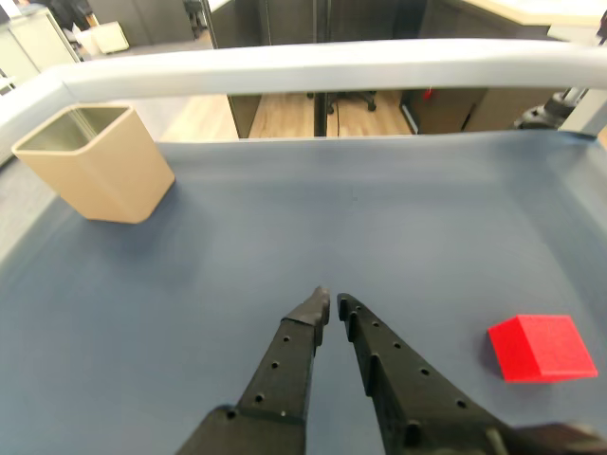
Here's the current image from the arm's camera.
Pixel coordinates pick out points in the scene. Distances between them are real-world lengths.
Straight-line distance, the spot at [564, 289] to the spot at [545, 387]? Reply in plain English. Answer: roughly 0.097 meters
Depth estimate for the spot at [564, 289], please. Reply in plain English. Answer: Approximately 0.211 meters.
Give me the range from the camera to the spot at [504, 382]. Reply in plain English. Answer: Its depth is about 0.172 meters.
